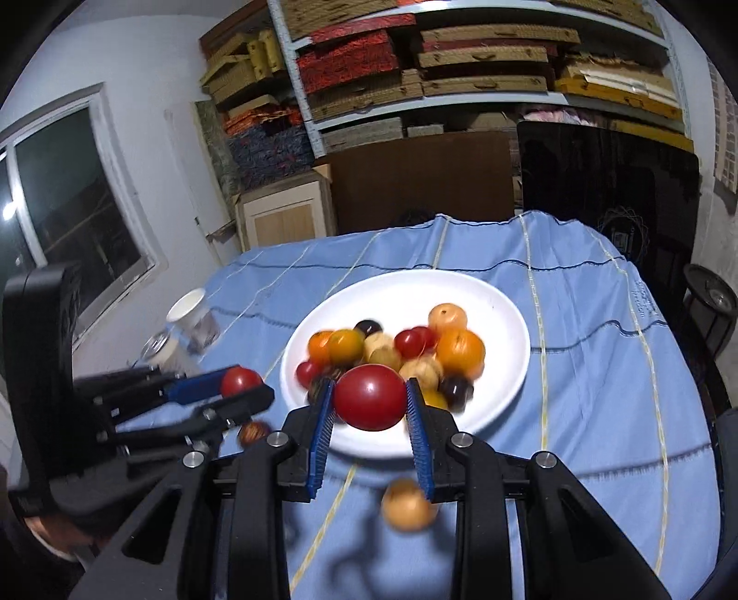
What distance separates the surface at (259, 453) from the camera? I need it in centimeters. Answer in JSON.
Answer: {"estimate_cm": 7}
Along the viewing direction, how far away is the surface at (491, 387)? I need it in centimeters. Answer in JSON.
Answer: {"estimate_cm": 24}
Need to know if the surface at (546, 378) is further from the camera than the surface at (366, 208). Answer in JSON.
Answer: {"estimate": false}
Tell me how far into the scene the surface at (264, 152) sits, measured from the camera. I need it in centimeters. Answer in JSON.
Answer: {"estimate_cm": 136}
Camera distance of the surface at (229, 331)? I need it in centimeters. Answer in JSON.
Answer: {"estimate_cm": 44}
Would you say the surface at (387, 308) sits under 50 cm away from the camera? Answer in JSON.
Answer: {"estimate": true}
